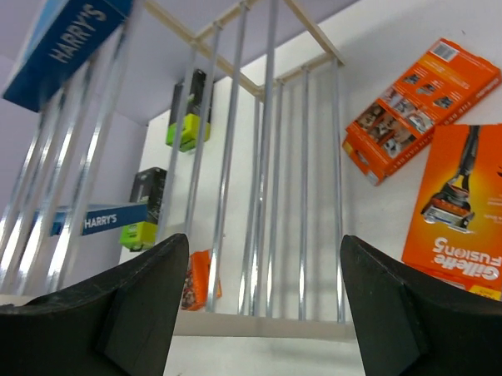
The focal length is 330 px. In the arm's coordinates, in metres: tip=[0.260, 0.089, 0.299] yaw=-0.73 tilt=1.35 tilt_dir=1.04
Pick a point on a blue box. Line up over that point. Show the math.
Blue box: at (72, 25)
Spot straight below the gripper: (443, 293)
Offset right in the picture ≈ -0.117 m
Offset up in the picture ≈ 0.162 m
Picture right, in the arm's axes = (cos(yaw), sin(yaw)) = (cos(-0.73), sin(-0.73)) = (0.745, -0.667)
Picture up, in the arm's axes = (-sin(yaw), cos(yaw)) = (0.667, 0.745)
Move = offset right · picture right + offset up · picture up = -0.117 · (0.745, -0.667) + 0.162 · (0.667, 0.745) = (0.021, 0.199) m
New position = tip + move = (0.260, 0.089) + (0.021, 0.199) = (0.281, 0.288) m
Length of the move = √(0.021² + 0.199²) = 0.200 m
Lined up to begin with (within 0.02 m)? 0.200 ≥ 0.02, so no
